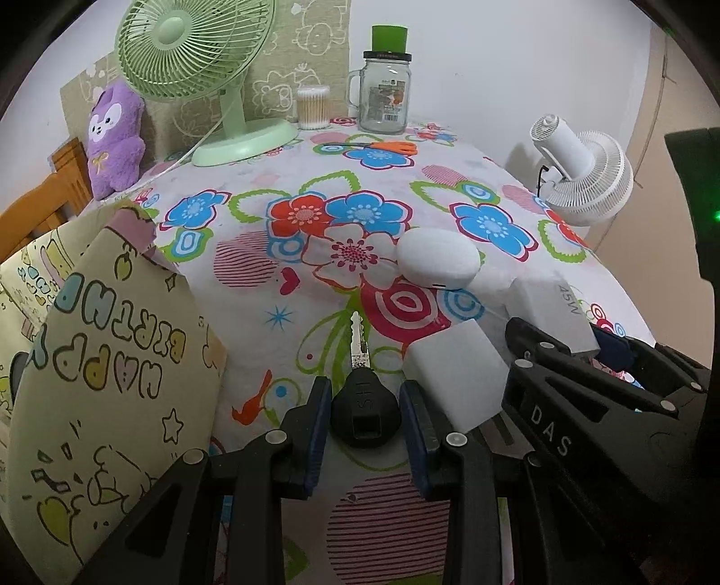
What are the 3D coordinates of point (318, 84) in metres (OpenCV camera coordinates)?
(-0.081, -0.422, 0.372)

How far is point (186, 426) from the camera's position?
85mm

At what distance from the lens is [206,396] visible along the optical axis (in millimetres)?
105

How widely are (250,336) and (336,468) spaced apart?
84 millimetres

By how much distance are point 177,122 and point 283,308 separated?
49.6 centimetres

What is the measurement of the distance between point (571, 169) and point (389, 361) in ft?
2.152

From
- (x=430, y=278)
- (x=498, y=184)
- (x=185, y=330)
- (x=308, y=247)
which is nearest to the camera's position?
(x=185, y=330)

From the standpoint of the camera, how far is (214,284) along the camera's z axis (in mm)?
166

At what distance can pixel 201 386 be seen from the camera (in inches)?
4.03

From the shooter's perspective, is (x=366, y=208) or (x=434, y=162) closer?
(x=366, y=208)

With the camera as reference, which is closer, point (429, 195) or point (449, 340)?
point (449, 340)

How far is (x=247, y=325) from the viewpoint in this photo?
148mm

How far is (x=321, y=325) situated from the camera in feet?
0.491

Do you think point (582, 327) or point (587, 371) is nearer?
point (587, 371)

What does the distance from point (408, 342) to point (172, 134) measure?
0.562 meters

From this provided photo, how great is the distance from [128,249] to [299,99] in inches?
17.23

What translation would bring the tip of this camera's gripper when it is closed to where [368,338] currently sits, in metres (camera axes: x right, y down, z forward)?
(0.003, -0.022, 0.015)

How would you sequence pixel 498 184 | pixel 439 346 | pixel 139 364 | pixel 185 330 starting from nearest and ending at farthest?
pixel 139 364 < pixel 185 330 < pixel 439 346 < pixel 498 184

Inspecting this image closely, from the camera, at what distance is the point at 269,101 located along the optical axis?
1.226 feet

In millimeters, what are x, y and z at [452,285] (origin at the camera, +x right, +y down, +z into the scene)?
(54, -18, 162)

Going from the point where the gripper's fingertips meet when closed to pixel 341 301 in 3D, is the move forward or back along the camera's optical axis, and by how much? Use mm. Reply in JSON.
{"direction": "forward", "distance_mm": 30}

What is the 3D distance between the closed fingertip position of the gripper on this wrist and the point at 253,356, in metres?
0.059

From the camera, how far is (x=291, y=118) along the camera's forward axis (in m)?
0.414

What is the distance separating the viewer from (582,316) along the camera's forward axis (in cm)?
12.7

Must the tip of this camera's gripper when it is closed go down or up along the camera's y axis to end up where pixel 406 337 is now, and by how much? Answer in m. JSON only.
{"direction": "up", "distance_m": 0.022}

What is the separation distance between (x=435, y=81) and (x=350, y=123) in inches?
8.81

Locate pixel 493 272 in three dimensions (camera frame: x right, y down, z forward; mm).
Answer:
(93, -30, 180)
